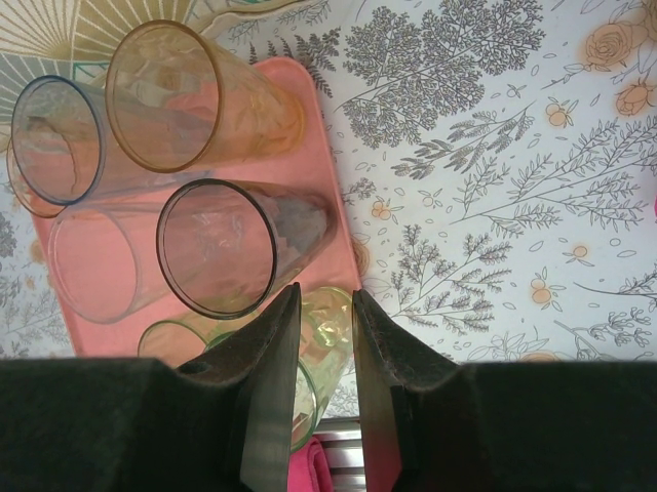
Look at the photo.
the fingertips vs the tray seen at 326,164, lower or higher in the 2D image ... lower
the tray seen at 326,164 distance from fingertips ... 21.3 cm
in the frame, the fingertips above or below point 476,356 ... above
